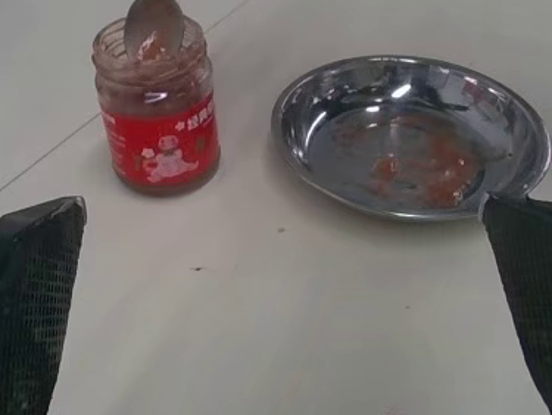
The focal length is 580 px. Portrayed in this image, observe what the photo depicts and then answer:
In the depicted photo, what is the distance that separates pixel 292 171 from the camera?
1.042 feet

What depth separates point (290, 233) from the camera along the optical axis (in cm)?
28.5

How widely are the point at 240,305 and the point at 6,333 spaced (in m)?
0.19

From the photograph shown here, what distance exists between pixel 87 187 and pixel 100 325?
91 mm

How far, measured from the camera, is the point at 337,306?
254 millimetres

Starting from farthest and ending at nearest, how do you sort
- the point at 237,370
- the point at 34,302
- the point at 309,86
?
the point at 309,86 > the point at 237,370 > the point at 34,302

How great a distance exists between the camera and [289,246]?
0.917ft

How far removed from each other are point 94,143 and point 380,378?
206 millimetres

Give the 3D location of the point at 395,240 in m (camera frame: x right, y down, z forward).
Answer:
(0.056, 0.016, 0.283)

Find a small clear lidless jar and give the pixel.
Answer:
(156,109)

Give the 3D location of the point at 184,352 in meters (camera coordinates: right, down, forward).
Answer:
(-0.037, 0.058, 0.236)

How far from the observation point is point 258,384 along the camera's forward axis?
0.23 metres

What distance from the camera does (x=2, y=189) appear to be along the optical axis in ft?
1.00

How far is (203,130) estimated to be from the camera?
0.29 m

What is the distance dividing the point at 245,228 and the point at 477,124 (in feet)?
0.47

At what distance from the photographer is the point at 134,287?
0.851ft

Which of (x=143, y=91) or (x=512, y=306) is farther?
(x=143, y=91)

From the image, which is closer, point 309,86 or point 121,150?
point 121,150
